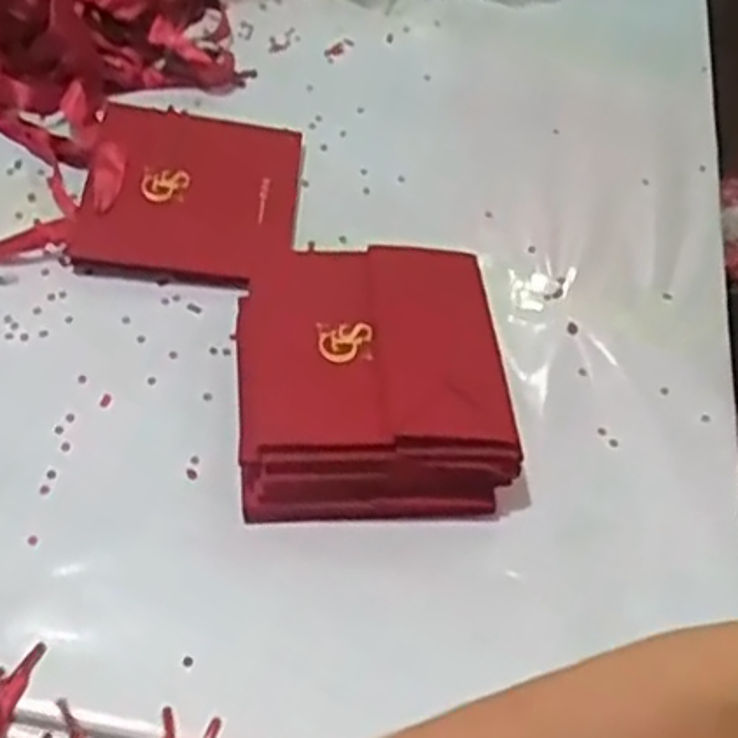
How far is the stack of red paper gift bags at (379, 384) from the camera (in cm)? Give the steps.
Endpoints: (239, 384), (507, 384)
Actual size ≈ 15.4 cm
Size in the image = 507 − 239 = 268 px
Focal length ≈ 1010 px
Depth = focal length × actual size ÷ size in the image = 1010 × 15.4 ÷ 268 = 58.0 cm
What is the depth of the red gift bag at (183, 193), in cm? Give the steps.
Endpoints: (76, 212), (291, 245)
Actual size ≈ 14.7 cm
Size in the image = √((291 − 76)² + (245 − 212)²) = 218 px
Depth = focal length × actual size ÷ size in the image = 1010 × 14.7 ÷ 218 = 68.1 cm
